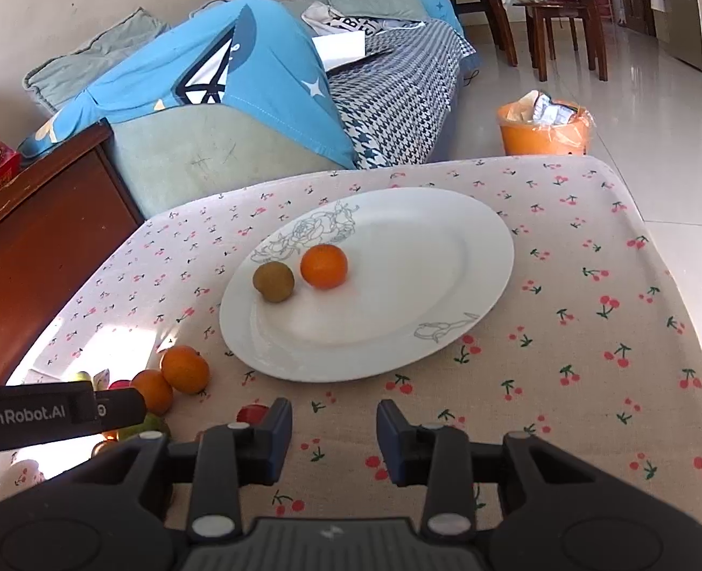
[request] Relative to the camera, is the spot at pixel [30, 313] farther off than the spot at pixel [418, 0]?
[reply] No
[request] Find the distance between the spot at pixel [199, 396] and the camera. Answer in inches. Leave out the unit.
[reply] 9.4
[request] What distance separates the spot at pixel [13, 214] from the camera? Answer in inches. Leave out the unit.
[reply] 13.4
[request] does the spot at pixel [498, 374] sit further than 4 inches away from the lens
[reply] Yes
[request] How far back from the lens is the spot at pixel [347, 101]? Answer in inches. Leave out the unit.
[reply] 21.2
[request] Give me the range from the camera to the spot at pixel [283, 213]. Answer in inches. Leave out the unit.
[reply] 16.2
